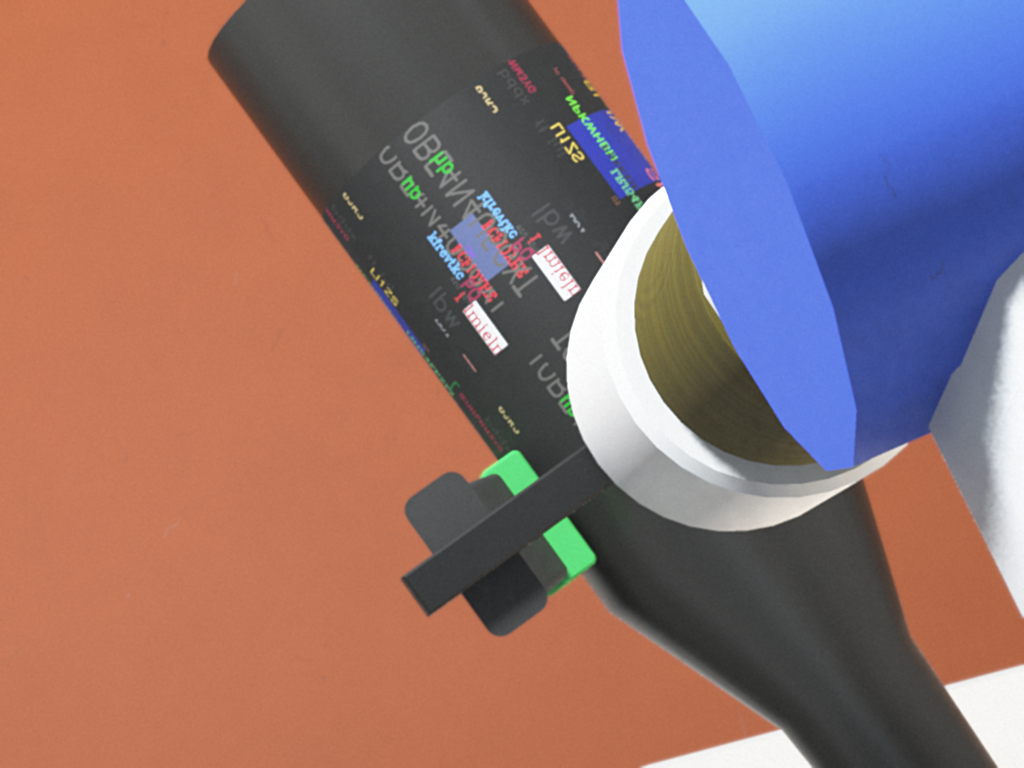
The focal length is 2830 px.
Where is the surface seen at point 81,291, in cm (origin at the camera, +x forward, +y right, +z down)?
(162.9, -24.8, -5.3)

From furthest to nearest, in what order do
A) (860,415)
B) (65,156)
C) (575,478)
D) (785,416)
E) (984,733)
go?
1. (65,156)
2. (984,733)
3. (575,478)
4. (785,416)
5. (860,415)

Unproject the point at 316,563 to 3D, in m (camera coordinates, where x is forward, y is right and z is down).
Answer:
(1.585, -0.109, 0.101)

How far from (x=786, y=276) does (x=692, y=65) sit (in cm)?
2.5

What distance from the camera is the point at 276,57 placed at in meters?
0.553

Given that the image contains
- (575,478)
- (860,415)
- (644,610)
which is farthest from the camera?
(644,610)

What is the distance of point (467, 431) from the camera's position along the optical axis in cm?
160.7

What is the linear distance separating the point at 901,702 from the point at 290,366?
3.571 ft

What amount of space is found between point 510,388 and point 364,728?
1.033 metres

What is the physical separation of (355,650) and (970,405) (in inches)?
50.91

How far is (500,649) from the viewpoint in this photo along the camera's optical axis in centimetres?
157.3

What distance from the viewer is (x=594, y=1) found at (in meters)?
1.680

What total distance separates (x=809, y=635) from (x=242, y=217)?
1126 millimetres

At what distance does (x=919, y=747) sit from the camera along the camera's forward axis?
1.800ft

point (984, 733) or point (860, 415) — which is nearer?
point (860, 415)

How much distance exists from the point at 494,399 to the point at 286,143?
0.066m

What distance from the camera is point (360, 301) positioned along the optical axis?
162.8cm

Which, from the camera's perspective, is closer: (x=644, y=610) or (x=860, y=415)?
(x=860, y=415)

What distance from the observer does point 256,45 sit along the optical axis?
1.821ft

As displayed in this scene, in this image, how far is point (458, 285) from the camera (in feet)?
1.795

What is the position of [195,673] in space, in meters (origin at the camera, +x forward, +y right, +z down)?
(1.568, -0.175, 0.160)

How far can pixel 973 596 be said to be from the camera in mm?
1582

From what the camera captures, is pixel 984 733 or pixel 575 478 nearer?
pixel 575 478
